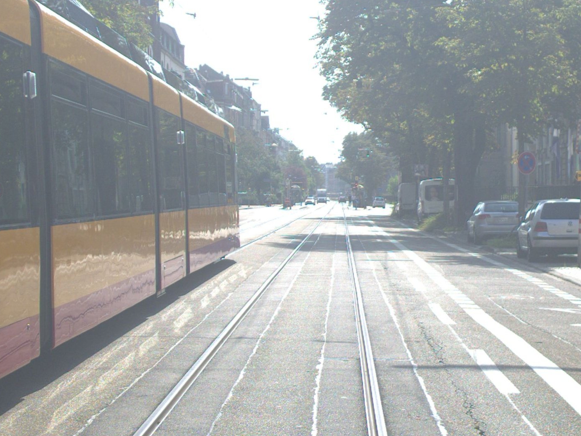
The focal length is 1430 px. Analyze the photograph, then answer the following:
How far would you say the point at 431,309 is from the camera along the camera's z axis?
61.9 ft

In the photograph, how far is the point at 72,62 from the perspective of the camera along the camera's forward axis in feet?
38.4

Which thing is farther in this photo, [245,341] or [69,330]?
[245,341]

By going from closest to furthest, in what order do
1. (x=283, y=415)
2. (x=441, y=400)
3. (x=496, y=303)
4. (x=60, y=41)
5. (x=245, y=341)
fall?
(x=283, y=415)
(x=441, y=400)
(x=60, y=41)
(x=245, y=341)
(x=496, y=303)

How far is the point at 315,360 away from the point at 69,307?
2.52 metres

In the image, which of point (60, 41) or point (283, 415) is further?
point (60, 41)

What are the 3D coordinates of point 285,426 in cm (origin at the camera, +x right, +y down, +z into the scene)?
(-3, 133, 918)

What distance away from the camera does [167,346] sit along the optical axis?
1380cm

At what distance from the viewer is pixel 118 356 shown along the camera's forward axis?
13018 mm

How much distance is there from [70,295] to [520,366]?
4017mm

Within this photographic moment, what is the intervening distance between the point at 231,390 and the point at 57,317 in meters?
1.42

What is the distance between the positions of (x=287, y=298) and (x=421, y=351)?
254 inches

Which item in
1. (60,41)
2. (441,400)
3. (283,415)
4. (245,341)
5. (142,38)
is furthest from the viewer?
(142,38)

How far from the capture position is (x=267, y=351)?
44.0ft

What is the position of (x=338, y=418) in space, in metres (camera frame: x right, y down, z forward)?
(0.32, 1.35, 9.73)

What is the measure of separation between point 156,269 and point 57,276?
17.7 ft

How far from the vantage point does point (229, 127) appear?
2608cm

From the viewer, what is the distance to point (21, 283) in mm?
9586

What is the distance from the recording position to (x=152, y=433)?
8.98 metres

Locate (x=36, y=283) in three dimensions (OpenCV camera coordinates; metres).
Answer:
(-1.79, 0.46, 10.09)

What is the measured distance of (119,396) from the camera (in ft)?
34.5

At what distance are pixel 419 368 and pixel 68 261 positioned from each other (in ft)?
10.3
